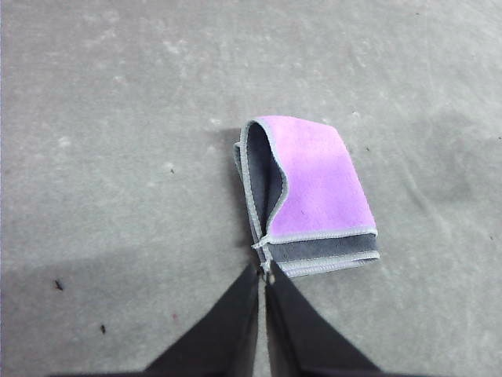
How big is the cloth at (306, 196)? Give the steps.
True size ≈ 13.6 cm
Endpoints: (289, 117), (322, 271)
Apparent size = √((322 - 289)² + (271 - 117)²) = 157 px
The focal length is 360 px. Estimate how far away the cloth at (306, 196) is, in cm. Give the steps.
Distance from the camera = focal length · true size / apparent size = 360 · 13.6 / 157 = 31.2 cm
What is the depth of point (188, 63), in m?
0.355
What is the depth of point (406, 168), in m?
0.401
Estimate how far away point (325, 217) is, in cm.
30.0
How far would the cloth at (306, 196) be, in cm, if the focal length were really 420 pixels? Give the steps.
Distance from the camera = focal length · true size / apparent size = 420 · 13.6 / 157 = 36.4 cm
